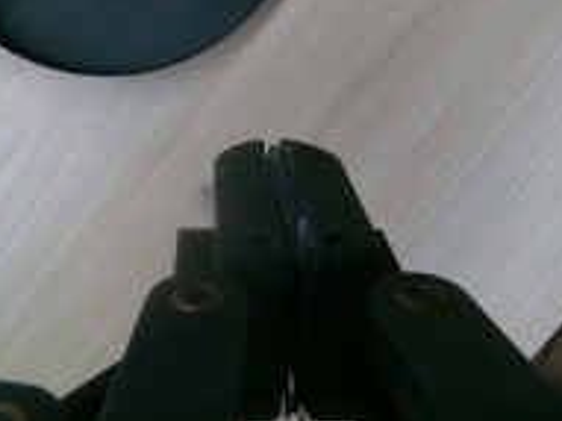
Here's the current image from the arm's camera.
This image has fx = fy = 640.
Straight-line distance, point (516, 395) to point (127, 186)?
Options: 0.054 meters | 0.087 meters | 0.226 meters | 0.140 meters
0.226 meters
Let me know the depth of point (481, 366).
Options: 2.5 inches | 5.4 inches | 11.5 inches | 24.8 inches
2.5 inches
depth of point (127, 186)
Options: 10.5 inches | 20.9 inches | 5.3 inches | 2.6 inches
10.5 inches
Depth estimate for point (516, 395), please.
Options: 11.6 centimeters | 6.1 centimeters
6.1 centimeters
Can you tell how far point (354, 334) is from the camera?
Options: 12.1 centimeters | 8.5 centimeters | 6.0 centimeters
8.5 centimeters
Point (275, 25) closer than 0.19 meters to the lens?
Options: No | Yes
No
